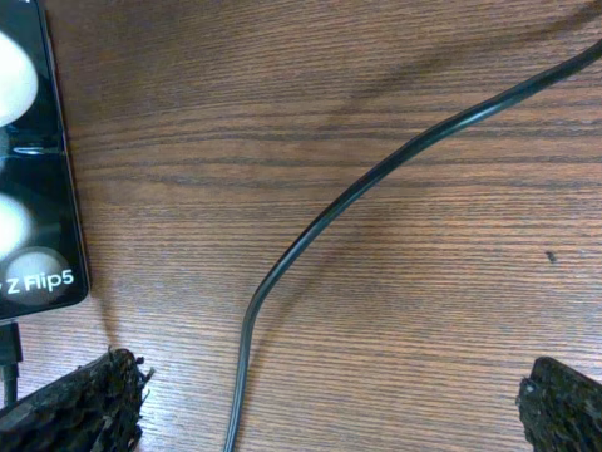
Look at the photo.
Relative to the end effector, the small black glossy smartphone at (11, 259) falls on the left.
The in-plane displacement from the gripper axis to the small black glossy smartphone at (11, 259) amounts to 6.1 inches left and 0.9 inches down.
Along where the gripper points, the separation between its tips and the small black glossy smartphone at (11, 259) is 3.8 inches.
